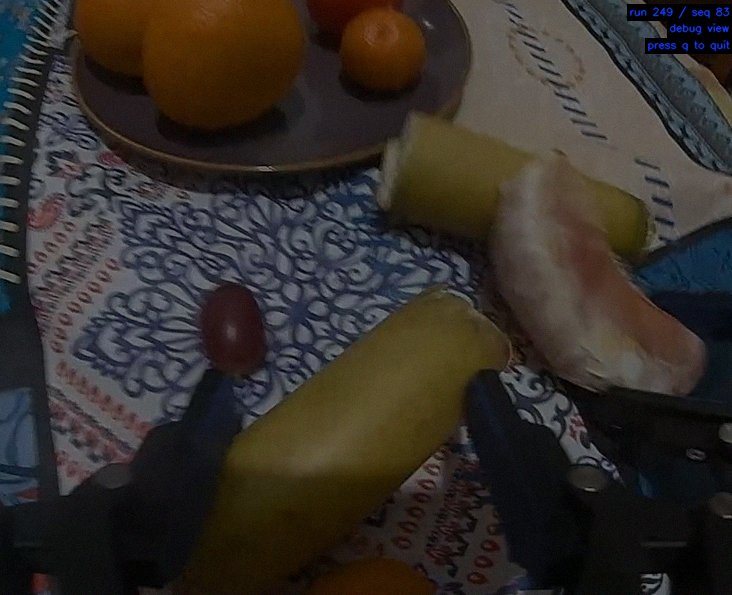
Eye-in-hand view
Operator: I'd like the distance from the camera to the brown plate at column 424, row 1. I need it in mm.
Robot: 235
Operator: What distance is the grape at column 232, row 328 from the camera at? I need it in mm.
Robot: 139
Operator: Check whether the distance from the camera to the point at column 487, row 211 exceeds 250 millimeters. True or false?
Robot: false
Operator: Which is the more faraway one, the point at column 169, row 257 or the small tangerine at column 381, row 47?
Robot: small tangerine at column 381, row 47
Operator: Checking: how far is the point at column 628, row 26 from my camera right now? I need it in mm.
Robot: 305
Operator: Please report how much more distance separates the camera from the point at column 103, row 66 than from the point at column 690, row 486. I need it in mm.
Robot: 41
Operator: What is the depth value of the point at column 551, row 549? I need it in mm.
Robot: 67
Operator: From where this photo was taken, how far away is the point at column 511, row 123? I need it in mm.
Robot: 223
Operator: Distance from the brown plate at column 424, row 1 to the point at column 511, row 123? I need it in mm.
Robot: 87
